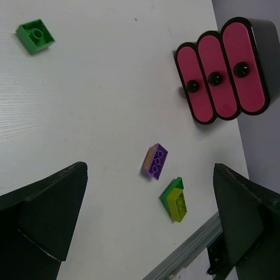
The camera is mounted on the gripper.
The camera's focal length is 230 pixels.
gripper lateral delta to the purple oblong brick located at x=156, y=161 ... 0.003 meters to the right
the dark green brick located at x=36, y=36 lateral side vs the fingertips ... left
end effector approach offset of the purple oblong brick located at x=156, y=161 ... 0.162 meters
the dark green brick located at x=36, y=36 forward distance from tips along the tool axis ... 0.216 meters
